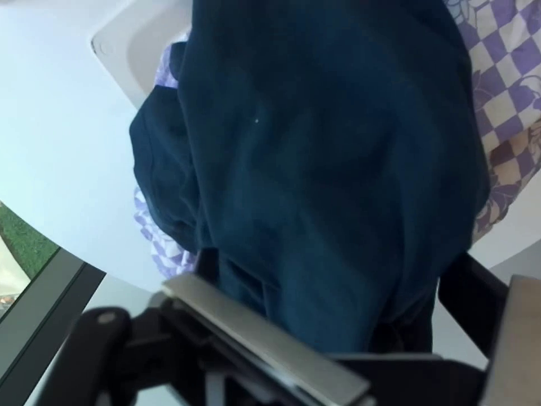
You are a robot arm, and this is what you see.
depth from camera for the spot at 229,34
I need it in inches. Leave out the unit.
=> 8.0
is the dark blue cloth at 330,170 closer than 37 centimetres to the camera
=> Yep
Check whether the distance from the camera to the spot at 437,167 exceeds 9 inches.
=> Nope
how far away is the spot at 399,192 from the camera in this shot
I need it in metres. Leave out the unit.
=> 0.175
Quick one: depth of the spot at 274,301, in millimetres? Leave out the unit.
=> 194
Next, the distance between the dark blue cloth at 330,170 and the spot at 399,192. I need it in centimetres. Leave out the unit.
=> 3.0
